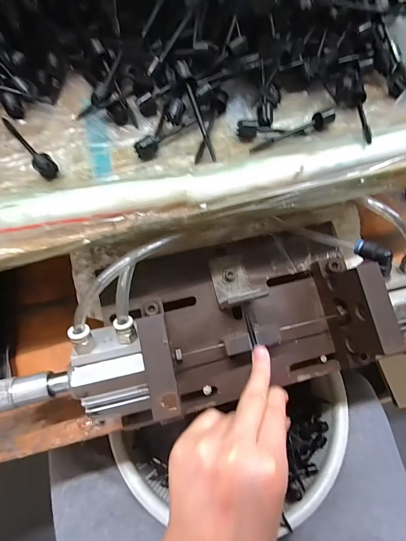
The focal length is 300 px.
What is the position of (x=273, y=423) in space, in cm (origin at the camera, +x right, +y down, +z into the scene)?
(4.6, 10.0, 19.5)

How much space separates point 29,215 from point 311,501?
1.561 feet

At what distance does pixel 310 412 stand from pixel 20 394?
417 millimetres

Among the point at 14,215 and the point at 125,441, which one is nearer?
the point at 14,215

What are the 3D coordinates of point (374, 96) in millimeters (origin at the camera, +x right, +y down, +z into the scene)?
(168, -170, 292)

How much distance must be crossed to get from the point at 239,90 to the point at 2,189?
227 mm

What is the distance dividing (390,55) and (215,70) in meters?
0.173

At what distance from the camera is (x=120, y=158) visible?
0.251 m

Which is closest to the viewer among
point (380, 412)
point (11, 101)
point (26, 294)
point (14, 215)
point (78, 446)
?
point (14, 215)

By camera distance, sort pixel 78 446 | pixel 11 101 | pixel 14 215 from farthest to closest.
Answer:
pixel 78 446
pixel 11 101
pixel 14 215

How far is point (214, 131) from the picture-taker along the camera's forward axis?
0.270 m

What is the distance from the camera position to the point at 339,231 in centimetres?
34.2

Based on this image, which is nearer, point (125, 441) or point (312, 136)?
point (312, 136)

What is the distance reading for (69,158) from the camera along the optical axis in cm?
24.7

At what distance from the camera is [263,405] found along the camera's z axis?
205 mm

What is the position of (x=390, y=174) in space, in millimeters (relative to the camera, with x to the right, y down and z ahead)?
(156, -80, 248)

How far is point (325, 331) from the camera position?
29.6 centimetres

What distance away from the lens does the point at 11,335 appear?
0.311m

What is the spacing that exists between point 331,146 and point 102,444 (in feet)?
1.526

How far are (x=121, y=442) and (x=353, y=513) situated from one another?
1.027 ft

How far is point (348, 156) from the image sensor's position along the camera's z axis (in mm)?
240

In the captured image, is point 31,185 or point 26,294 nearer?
point 31,185

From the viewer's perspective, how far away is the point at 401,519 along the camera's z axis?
0.364 m
